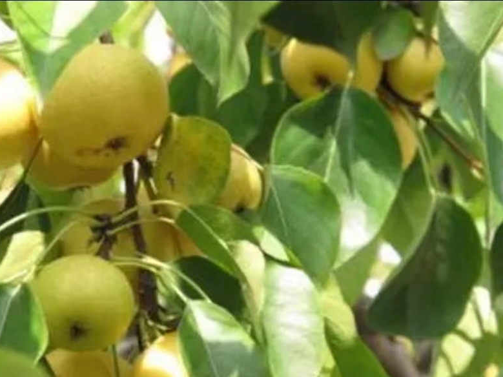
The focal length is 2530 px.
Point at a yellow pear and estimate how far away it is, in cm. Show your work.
Location: (106, 107)
Edge pixels: (58, 153), (150, 62)
Apparent span = sqrt((150 - 58)^2 + (153 - 62)^2) = 129 px
Physical span ≈ 5.9 cm
Depth = focal length * physical span / apparent span = 2530 * 5.9 / 129 = 115.7 cm
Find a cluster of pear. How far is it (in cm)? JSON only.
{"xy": [85, 271], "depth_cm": 113.3}
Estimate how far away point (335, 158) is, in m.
1.275
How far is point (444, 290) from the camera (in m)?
1.378
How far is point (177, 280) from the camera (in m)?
1.175
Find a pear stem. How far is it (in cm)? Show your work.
Location: (139, 244)
Edge pixels: (124, 163), (153, 319)
Apparent span = sqrt((153 - 124)^2 + (319 - 163)^2) = 159 px
Physical span ≈ 7.6 cm
Depth = focal length * physical span / apparent span = 2530 * 7.6 / 159 = 120.9 cm
